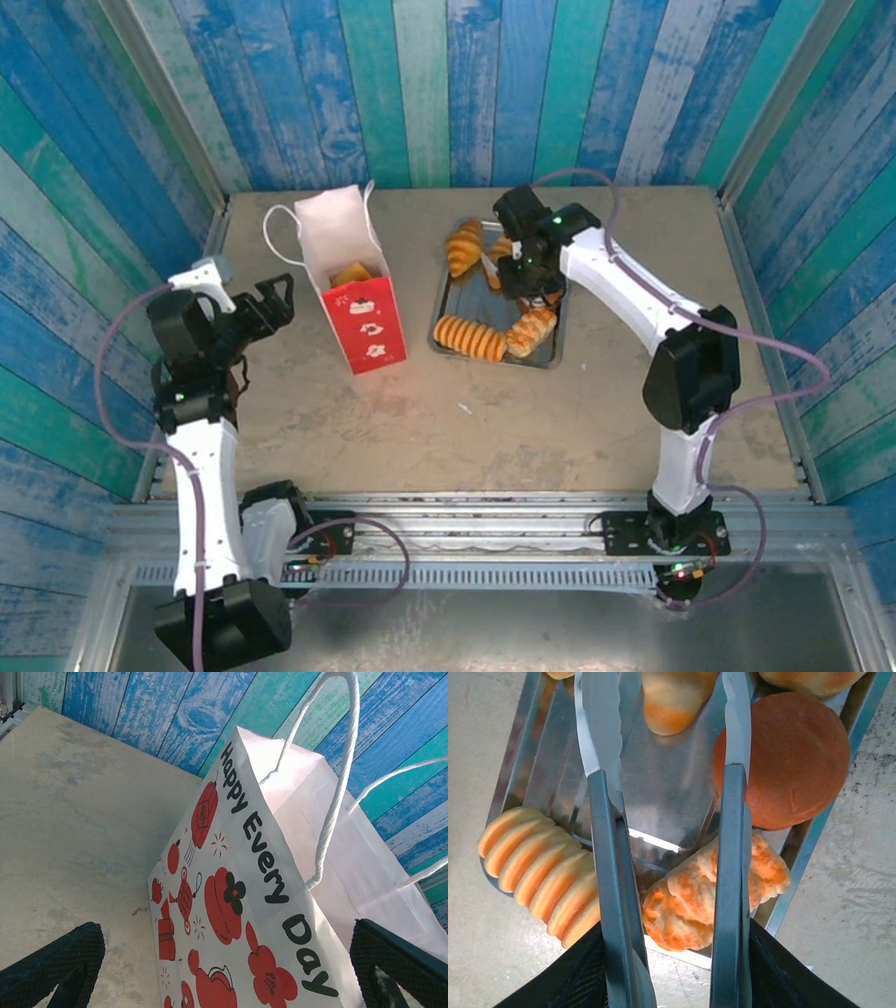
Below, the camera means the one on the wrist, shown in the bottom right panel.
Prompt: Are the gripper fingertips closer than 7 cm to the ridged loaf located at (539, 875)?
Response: No

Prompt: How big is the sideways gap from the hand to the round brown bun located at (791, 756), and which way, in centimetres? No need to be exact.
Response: Right: 7 cm

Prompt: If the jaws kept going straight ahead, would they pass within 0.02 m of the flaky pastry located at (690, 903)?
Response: No

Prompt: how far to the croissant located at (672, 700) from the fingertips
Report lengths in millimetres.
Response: 159 mm

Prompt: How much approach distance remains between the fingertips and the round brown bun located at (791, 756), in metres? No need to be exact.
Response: 0.11 m

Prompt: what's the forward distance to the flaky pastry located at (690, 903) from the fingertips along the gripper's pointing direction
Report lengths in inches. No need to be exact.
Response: 3 in

